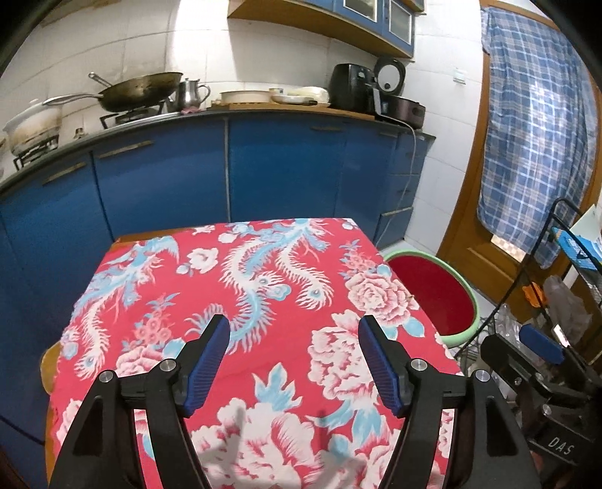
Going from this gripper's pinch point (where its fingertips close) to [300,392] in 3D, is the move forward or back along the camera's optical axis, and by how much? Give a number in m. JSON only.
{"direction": "forward", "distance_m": 0.091}

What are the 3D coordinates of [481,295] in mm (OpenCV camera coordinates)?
(1203, 247, 1140)

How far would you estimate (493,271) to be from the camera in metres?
1.048

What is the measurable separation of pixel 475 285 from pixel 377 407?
1443 mm

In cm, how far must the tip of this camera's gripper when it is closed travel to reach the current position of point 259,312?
18.9

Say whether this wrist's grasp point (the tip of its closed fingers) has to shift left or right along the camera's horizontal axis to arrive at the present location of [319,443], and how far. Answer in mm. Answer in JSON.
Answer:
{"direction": "right", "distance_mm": 23}

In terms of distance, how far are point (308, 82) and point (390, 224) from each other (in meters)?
0.990

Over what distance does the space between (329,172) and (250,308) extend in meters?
0.700

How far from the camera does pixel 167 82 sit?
1.621 ft

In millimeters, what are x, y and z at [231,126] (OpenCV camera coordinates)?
(-180, -368, 560)

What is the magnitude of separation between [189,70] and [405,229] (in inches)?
64.21

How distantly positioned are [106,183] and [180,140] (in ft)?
0.759

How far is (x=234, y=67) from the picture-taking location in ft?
2.662

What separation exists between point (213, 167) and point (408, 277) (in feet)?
1.965

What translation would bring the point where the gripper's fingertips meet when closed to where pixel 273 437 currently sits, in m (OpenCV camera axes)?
(-0.022, 0.142, 0.047)

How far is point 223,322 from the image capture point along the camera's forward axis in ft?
0.352

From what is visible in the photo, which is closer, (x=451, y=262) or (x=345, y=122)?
(x=345, y=122)

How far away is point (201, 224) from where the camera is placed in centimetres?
67.8

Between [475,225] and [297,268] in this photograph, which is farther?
[475,225]

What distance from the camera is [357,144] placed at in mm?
853

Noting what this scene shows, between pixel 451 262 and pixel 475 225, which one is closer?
pixel 475 225

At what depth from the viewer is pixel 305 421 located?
0.634ft

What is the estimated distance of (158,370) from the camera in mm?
68

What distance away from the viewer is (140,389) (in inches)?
2.41

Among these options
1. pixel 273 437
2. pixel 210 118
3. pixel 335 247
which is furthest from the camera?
pixel 210 118

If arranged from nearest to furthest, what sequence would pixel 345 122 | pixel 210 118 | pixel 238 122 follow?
1. pixel 210 118
2. pixel 238 122
3. pixel 345 122

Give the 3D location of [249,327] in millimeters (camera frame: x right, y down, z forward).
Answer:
(-61, 90, 288)
